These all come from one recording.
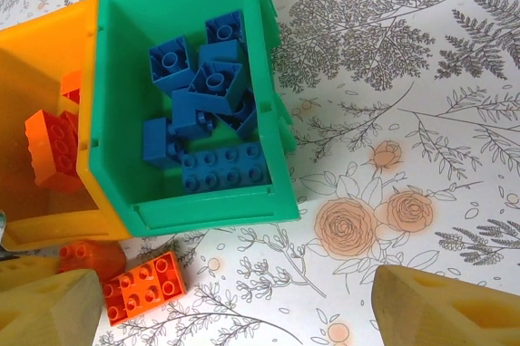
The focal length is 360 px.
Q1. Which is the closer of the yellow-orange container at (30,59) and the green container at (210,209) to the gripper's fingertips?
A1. The green container

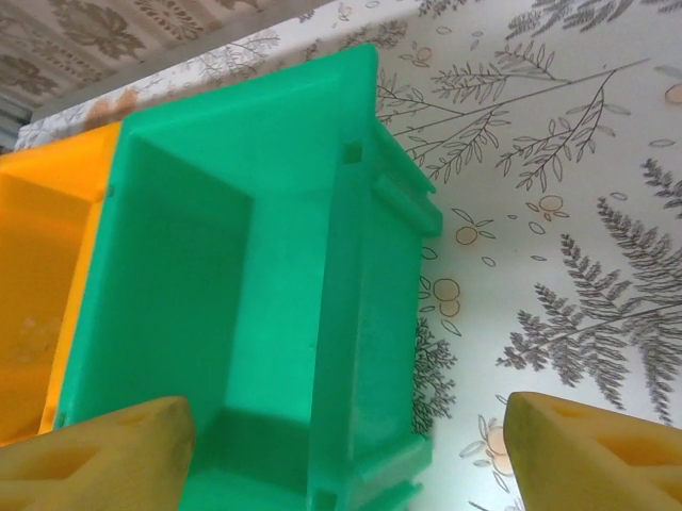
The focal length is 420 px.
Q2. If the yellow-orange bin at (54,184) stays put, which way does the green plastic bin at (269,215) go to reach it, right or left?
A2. Left

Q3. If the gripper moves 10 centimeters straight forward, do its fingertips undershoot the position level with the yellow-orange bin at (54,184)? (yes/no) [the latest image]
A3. Yes

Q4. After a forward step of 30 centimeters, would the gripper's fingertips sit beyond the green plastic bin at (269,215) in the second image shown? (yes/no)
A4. Yes

